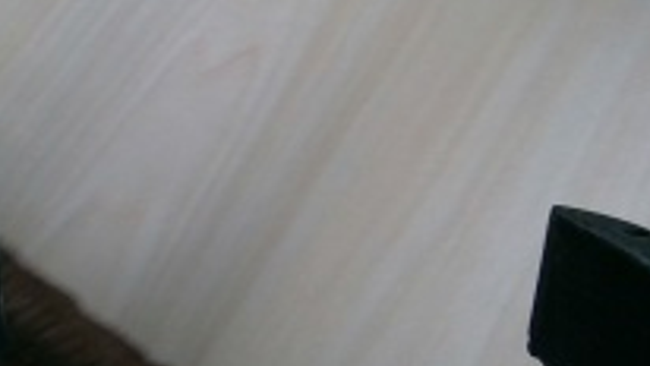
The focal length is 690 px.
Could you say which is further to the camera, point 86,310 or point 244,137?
point 244,137

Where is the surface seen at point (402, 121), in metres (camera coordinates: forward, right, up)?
(0.277, 0.029, 0.024)

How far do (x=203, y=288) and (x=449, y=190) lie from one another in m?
0.100

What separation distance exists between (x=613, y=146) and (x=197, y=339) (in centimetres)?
17.5

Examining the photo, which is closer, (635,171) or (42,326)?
(42,326)

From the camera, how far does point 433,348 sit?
0.833 feet

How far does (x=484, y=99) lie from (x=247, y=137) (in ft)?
0.309

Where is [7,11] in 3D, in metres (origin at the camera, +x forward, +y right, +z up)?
(0.268, -0.131, 0.072)

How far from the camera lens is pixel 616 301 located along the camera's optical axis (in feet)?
0.285

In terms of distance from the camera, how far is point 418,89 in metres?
0.281

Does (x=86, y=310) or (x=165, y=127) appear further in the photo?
(x=165, y=127)

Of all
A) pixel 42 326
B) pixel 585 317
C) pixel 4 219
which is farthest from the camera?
pixel 4 219

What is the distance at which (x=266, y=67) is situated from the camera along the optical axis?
0.275 metres

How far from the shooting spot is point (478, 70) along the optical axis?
28.7 centimetres

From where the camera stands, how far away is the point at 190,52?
273 millimetres

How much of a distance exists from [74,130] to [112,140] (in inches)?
0.62

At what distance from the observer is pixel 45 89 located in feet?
0.855

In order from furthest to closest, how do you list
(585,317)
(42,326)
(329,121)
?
(329,121) → (42,326) → (585,317)

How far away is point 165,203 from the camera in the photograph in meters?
0.255

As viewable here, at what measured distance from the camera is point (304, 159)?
0.267m

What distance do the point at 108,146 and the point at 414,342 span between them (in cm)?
13.6

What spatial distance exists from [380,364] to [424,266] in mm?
40

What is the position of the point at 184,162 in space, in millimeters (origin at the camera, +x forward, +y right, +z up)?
(260, -55, 8)
